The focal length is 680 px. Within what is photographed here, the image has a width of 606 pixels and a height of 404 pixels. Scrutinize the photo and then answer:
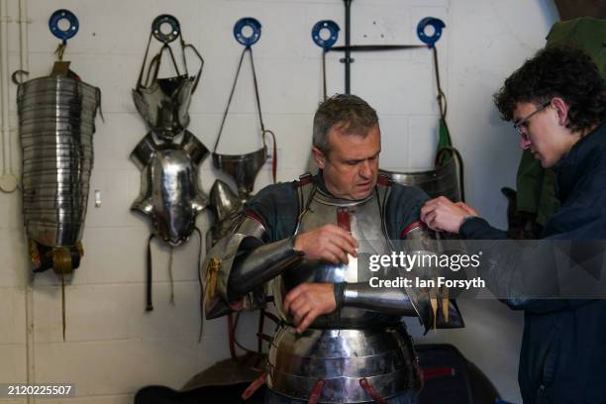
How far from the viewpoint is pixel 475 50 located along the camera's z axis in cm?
311

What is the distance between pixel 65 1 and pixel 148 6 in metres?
0.34

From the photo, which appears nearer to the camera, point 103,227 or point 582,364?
point 582,364

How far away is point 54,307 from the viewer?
2.91 m

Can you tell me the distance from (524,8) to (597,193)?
1866mm

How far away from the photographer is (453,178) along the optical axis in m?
2.88

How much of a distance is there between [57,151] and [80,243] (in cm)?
41

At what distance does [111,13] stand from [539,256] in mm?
2086

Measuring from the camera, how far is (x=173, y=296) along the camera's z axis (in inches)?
117

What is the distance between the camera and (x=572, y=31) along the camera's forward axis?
253cm

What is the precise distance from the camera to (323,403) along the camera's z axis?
6.09 feet

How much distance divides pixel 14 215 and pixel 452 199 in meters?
1.86

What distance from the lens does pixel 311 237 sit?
1.76m

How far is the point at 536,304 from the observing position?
5.30 ft

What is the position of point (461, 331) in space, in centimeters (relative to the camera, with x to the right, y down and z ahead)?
(74, 60, 313)

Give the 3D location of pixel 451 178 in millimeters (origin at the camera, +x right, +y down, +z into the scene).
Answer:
(629, -99, 2877)

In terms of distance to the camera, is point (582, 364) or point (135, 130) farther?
point (135, 130)

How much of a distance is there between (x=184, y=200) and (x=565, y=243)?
174 centimetres

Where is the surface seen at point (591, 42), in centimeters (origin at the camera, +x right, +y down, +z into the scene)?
(105, -58, 247)

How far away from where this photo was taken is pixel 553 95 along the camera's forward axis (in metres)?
1.68

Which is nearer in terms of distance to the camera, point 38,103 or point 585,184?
point 585,184
